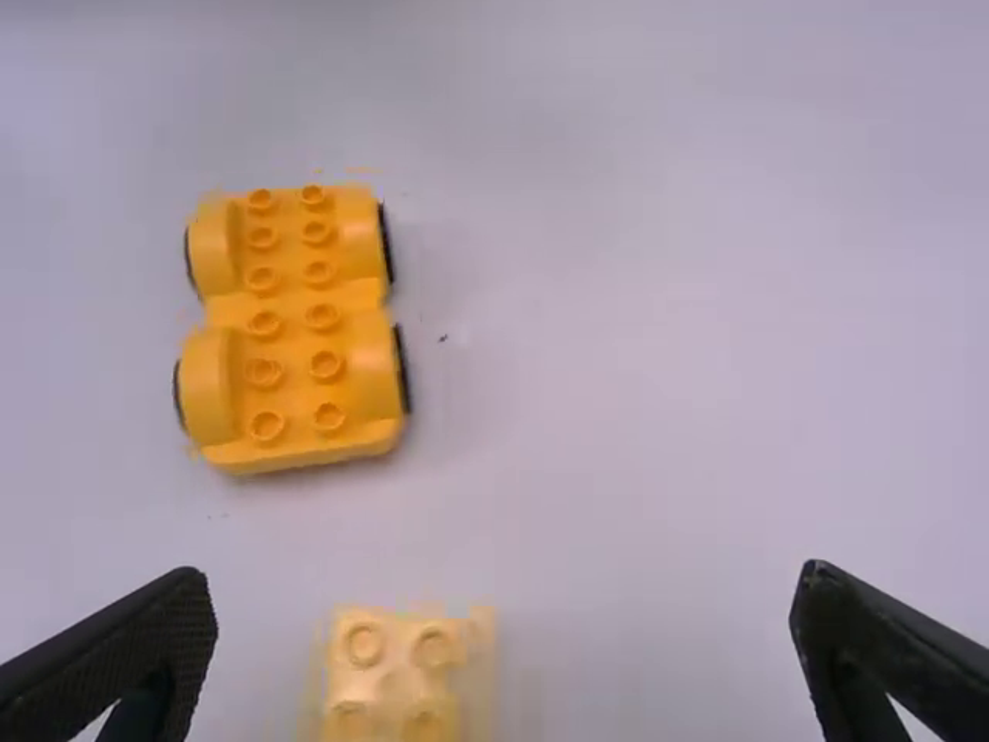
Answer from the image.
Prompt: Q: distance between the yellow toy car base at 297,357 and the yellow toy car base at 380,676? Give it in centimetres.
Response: 8.5

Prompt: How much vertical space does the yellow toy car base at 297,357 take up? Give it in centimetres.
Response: 3.3

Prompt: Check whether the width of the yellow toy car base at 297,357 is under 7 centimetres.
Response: yep

